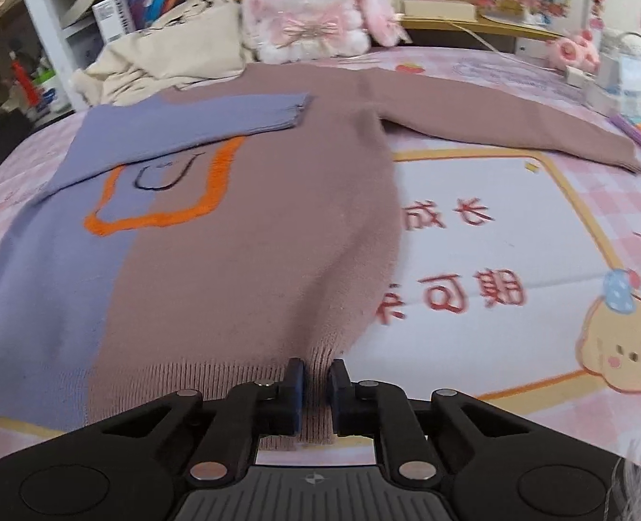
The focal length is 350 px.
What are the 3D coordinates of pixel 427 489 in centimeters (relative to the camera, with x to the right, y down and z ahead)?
(1.9, 3.9, 4.9)

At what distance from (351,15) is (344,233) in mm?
370

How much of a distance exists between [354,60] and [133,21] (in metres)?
0.422

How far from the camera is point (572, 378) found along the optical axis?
0.480 feet

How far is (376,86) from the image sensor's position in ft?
1.134

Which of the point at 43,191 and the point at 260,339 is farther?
the point at 43,191

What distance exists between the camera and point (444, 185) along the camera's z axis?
0.817ft

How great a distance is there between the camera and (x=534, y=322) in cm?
17.1

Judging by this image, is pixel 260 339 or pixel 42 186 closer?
pixel 260 339

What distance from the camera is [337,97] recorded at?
33.5 centimetres

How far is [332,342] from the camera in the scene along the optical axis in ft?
0.486

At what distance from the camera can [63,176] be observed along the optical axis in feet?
1.055

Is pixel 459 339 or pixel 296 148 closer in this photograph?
pixel 459 339

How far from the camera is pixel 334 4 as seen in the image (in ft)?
1.249

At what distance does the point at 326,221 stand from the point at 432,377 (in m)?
0.114

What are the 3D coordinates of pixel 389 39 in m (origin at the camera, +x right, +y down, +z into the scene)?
(0.101, -0.319, 0.433)

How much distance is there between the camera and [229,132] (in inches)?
12.05

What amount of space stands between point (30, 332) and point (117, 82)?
0.437 metres

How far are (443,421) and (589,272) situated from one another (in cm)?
19.0

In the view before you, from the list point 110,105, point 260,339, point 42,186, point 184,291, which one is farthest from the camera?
point 110,105

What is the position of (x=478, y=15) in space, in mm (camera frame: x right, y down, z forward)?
(280, -437, 470)

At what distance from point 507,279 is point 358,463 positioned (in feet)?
0.442

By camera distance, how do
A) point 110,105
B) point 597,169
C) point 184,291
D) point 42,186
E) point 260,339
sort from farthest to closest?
point 110,105 > point 42,186 > point 597,169 > point 184,291 > point 260,339
